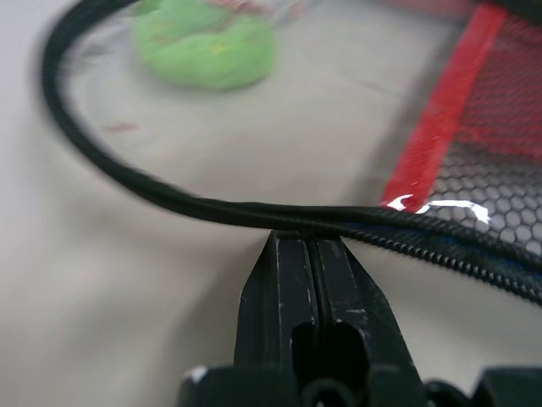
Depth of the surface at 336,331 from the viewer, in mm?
60 millimetres
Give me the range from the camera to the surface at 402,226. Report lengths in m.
0.075 metres
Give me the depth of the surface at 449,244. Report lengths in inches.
2.9 inches
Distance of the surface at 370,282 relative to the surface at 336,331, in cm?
1.4 centimetres
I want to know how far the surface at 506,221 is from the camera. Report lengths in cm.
8.8 centimetres
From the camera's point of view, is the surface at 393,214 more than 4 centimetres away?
yes
